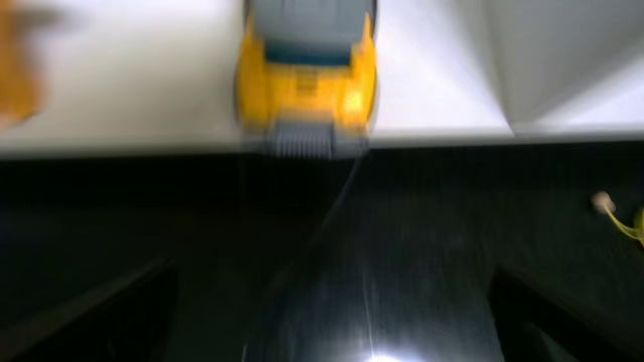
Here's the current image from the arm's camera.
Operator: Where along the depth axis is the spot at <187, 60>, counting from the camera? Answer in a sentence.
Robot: The estimated depth of the spot at <187, 60> from the camera is 179 mm.
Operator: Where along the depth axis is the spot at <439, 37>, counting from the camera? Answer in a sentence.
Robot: The estimated depth of the spot at <439, 37> from the camera is 188 mm.
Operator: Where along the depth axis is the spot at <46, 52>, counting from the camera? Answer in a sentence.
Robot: The estimated depth of the spot at <46, 52> from the camera is 178 mm.
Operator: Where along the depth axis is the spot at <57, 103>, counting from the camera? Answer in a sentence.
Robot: The estimated depth of the spot at <57, 103> from the camera is 171 mm.
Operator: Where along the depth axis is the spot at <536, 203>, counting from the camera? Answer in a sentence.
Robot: The estimated depth of the spot at <536, 203> from the camera is 268 mm.
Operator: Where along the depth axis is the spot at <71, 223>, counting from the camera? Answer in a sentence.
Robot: The estimated depth of the spot at <71, 223> from the camera is 248 mm.
